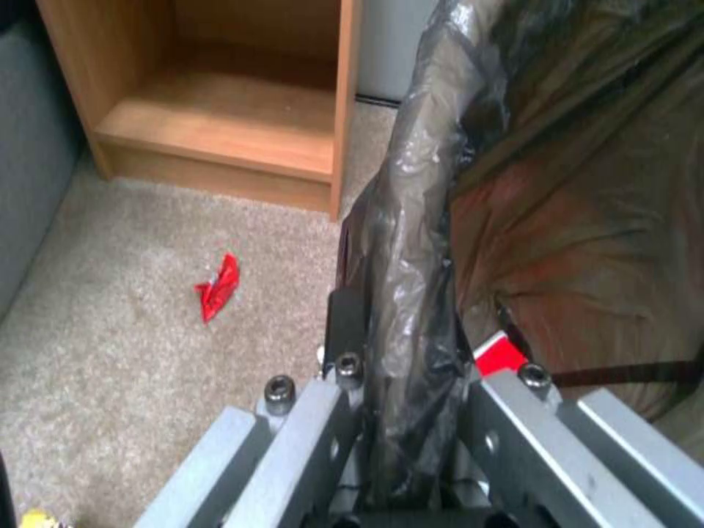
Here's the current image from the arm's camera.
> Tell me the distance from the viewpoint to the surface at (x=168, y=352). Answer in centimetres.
45.2 centimeters
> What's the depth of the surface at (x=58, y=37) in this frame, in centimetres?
46.0 centimeters
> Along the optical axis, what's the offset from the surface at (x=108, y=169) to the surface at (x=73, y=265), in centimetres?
-8.8 centimeters
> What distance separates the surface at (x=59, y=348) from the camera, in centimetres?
44.0 centimeters
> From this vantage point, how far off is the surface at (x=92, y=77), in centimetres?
52.6 centimeters
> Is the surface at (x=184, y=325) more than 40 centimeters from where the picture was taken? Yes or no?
yes
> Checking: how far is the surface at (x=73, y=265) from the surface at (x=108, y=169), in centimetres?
14.8 centimeters
